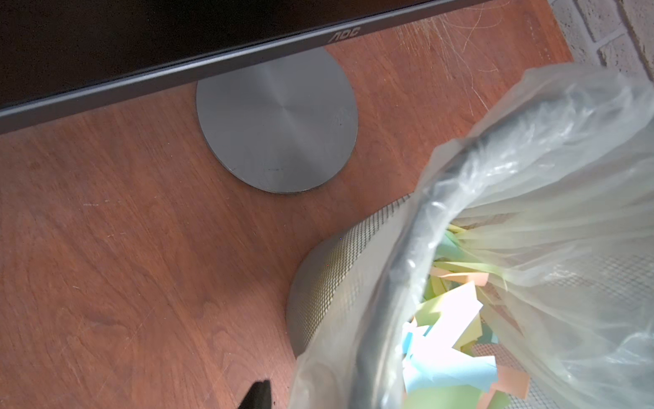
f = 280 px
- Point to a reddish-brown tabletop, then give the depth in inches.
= (96, 275), 10.4 inches
